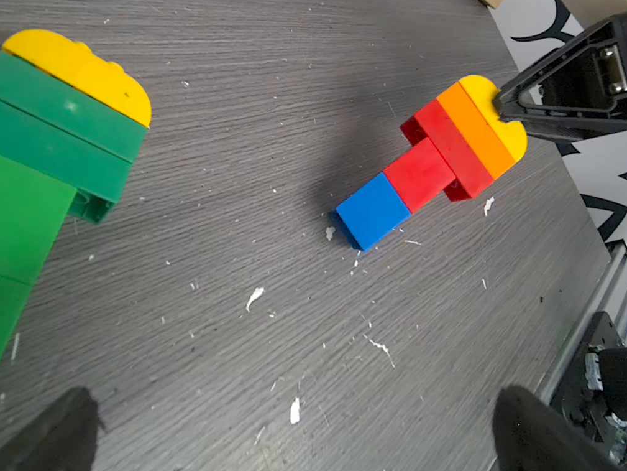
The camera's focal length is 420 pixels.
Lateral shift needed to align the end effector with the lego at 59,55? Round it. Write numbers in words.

Four inches left

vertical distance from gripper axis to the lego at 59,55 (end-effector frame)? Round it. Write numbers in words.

Two inches up

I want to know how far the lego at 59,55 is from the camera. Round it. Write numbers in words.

Seven inches

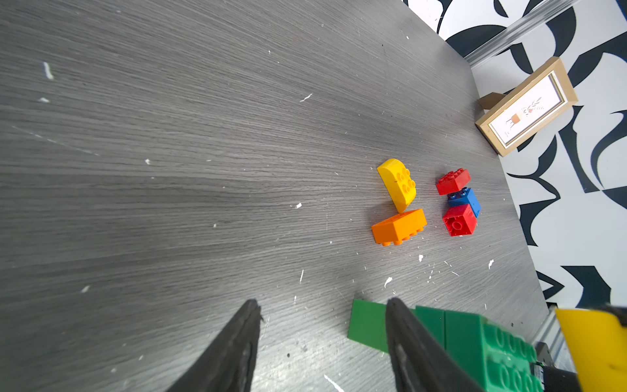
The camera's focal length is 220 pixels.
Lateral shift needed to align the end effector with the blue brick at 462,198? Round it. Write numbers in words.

Nine inches right

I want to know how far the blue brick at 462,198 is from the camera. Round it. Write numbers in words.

Fourteen inches

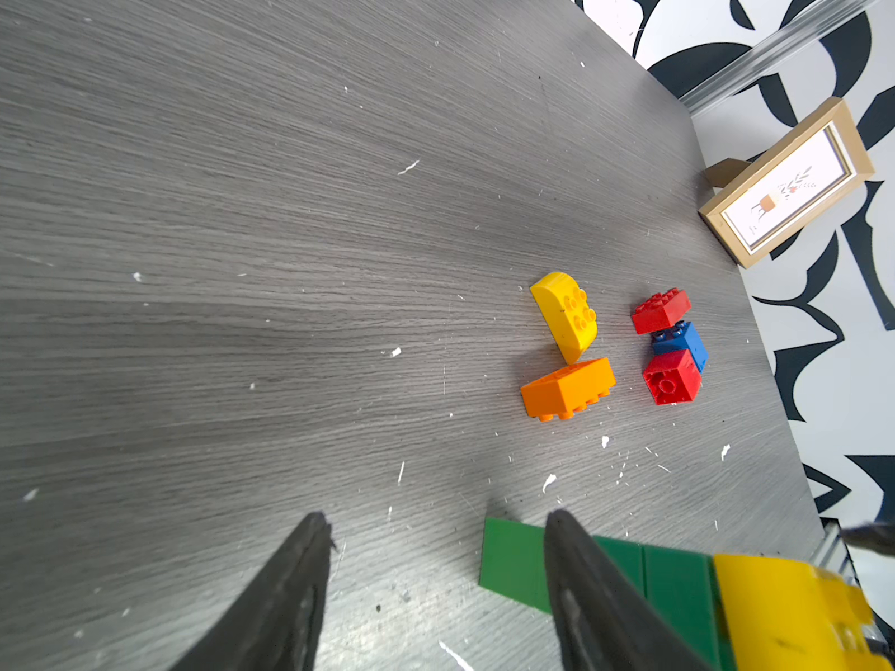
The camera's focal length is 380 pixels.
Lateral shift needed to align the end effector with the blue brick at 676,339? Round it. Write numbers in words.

Nine inches right

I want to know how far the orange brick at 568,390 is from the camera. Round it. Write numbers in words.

Nine inches

